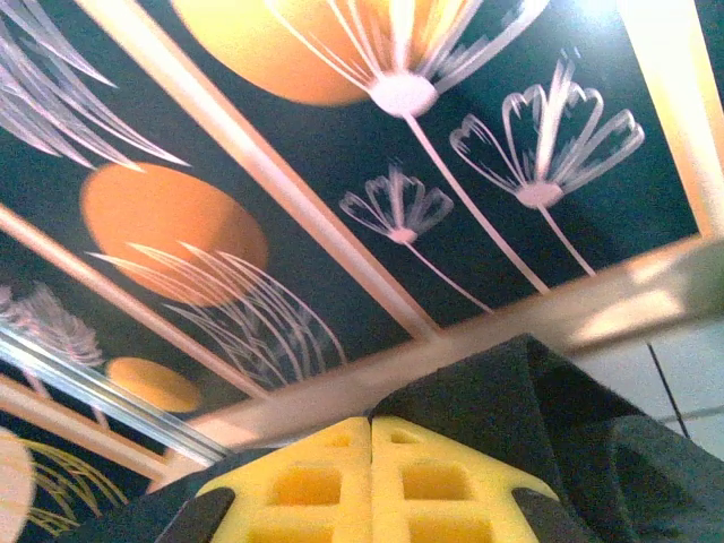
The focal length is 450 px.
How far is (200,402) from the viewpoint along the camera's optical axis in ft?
2.758

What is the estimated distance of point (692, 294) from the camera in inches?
20.04

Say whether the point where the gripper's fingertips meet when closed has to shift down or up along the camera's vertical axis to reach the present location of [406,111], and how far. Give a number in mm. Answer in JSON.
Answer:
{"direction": "up", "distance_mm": 185}

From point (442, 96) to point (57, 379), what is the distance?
80.1cm

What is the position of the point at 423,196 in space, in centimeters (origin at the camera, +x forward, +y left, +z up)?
(46.7, -6.5, 8.4)

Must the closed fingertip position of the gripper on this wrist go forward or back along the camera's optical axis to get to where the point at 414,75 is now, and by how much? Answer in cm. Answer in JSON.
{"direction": "forward", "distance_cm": 29.1}

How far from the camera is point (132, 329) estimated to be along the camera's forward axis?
2.318ft

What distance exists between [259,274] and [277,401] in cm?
31.5

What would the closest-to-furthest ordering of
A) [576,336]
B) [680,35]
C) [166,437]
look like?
[680,35]
[576,336]
[166,437]

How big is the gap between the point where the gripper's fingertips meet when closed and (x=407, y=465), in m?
0.025

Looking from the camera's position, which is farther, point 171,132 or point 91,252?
point 91,252

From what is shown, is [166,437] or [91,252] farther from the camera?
[166,437]

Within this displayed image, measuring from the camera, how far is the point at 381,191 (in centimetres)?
47.0

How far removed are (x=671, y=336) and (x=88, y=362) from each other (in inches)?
35.49

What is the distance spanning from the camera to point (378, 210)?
0.488m

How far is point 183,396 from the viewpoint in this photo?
83.5 centimetres

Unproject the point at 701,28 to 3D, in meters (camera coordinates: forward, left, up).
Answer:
(0.334, -0.256, 0.186)

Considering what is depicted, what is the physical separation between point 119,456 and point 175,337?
30.9 centimetres

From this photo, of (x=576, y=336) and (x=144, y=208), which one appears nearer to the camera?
(x=144, y=208)

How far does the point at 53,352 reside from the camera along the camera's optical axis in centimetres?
77.5

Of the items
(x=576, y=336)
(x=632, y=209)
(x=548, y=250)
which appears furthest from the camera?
(x=576, y=336)

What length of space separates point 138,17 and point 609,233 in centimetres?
49.4

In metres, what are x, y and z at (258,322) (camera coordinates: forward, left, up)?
(0.651, 0.150, -0.068)

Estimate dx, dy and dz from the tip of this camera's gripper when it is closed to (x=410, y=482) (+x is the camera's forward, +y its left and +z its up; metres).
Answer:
(-0.024, -0.005, 0.002)

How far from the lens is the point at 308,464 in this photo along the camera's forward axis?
7.0 cm

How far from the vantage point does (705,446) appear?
437mm

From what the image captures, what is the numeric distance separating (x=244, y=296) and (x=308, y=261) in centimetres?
12.2
